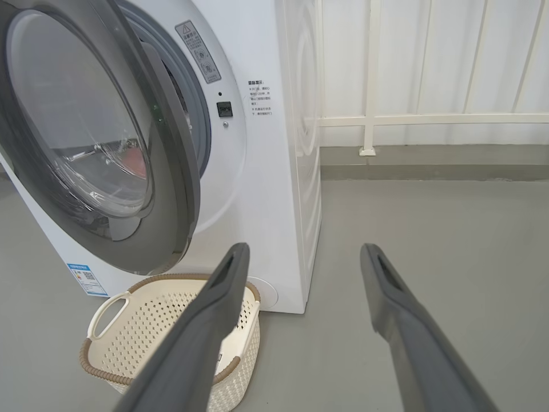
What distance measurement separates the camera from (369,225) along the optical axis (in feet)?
3.201

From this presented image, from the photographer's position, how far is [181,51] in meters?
0.435

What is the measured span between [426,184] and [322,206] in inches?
18.97

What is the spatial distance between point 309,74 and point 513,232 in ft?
2.655

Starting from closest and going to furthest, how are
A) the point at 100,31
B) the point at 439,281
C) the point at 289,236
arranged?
the point at 100,31 → the point at 289,236 → the point at 439,281

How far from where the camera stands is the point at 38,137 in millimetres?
553

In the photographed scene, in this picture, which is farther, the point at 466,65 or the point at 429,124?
the point at 429,124

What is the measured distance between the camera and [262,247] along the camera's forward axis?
1.840 ft

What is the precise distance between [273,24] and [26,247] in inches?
51.47

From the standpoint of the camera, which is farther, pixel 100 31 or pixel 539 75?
pixel 539 75

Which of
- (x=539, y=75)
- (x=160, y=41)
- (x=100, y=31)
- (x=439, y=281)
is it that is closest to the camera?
(x=100, y=31)

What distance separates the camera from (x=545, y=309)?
0.581 meters

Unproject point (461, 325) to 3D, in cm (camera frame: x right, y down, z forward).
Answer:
(42.5, 27.0, 58.3)

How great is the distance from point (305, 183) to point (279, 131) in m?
0.189

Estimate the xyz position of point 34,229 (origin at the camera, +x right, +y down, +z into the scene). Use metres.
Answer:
(-1.046, 0.102, 1.256)

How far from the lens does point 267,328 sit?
648mm

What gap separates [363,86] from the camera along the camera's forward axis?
130.1 centimetres

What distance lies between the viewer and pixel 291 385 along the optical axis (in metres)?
0.524

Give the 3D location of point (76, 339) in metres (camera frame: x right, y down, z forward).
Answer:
(-0.496, 0.334, 0.696)

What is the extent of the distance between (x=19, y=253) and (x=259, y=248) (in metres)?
1.096

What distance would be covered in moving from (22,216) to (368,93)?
1.723 m

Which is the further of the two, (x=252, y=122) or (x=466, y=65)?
(x=466, y=65)

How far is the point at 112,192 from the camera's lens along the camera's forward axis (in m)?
0.585
